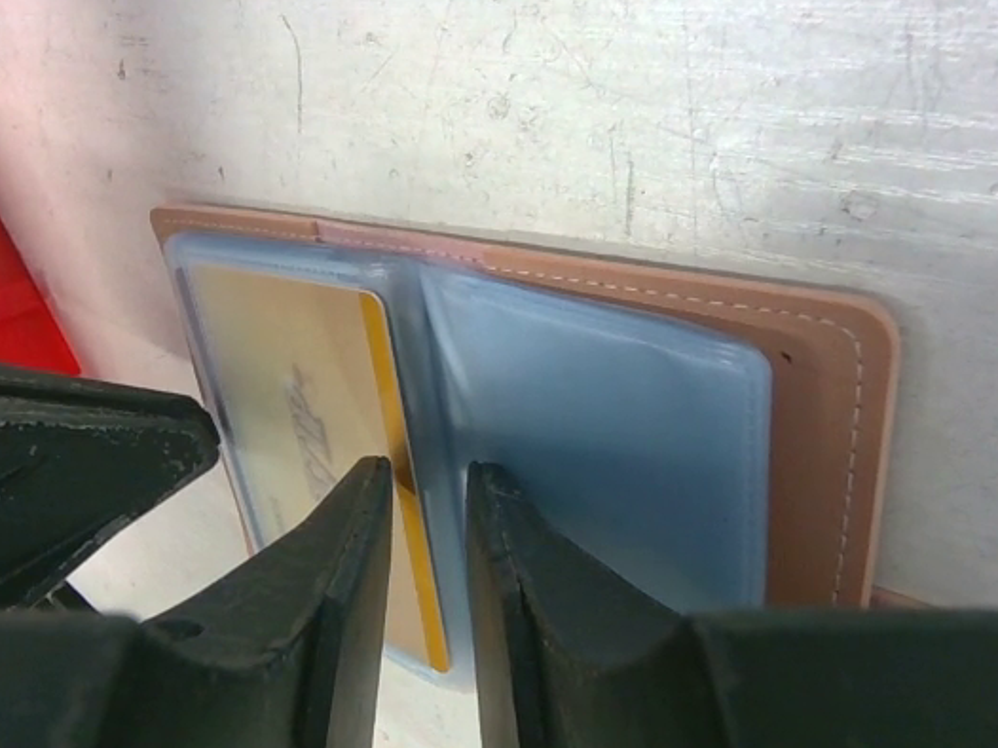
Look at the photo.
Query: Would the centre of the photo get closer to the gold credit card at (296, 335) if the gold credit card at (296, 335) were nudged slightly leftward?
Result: no
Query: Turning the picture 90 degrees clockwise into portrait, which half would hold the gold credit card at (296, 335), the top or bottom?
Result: top
